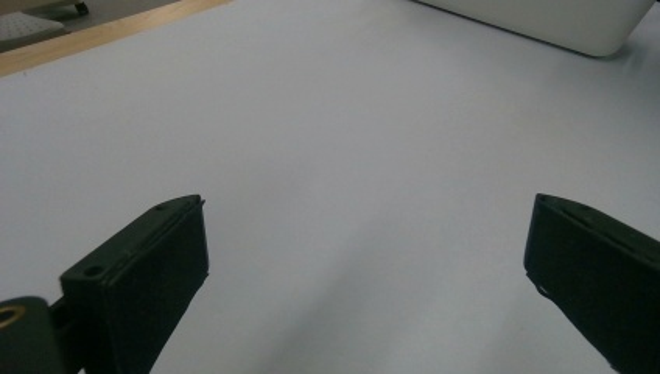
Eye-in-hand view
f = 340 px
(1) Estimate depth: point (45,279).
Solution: It's 6.6in away.
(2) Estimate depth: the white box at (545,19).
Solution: It's 13.0in away.
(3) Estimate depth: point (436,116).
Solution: It's 10.4in away.
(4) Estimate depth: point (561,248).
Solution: It's 3.1in away.
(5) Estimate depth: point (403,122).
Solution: It's 10.1in away.
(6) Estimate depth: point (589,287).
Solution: It's 2.8in away.
